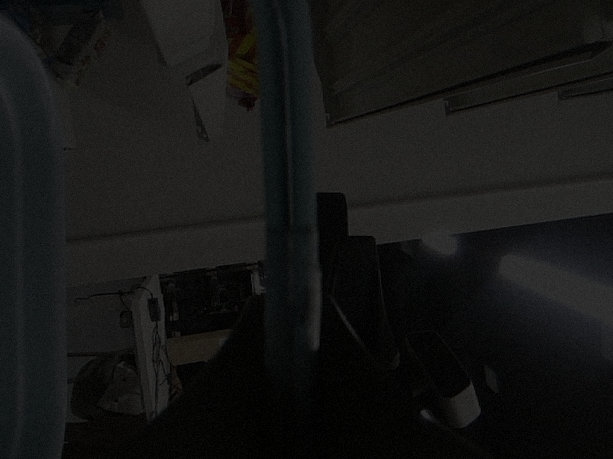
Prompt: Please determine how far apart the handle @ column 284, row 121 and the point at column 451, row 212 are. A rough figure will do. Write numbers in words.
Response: fifty-eight inches

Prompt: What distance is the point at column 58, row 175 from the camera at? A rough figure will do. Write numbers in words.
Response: ten inches

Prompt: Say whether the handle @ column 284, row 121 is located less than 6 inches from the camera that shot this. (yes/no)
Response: yes

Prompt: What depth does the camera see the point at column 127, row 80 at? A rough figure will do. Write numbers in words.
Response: forty-seven inches

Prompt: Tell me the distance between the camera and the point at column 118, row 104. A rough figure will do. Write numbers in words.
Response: forty-eight inches

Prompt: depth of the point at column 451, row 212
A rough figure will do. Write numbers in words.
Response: fifty-nine inches

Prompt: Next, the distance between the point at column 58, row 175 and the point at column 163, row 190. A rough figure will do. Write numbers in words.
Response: forty-two inches

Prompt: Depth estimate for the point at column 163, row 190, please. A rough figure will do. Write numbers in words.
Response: fifty-one inches

